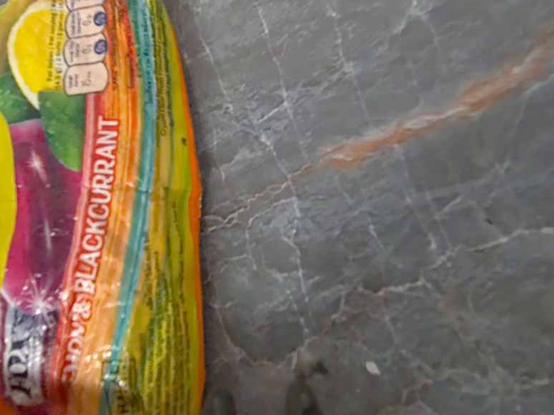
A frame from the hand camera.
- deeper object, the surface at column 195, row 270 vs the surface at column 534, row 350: The surface at column 195, row 270.
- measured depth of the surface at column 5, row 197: 0.125 meters.
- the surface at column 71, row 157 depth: 0.123 meters.
